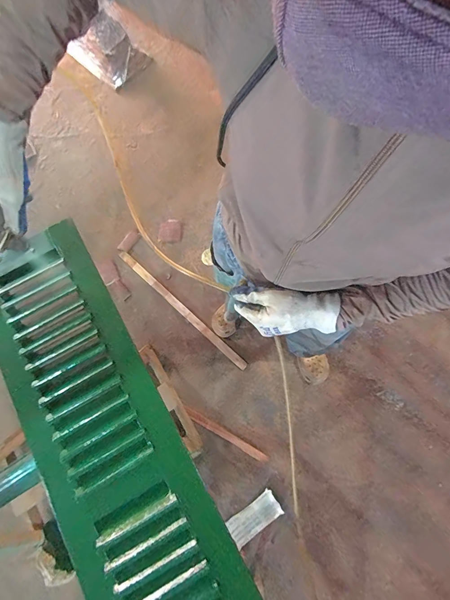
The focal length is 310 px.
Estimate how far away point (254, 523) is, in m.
1.203
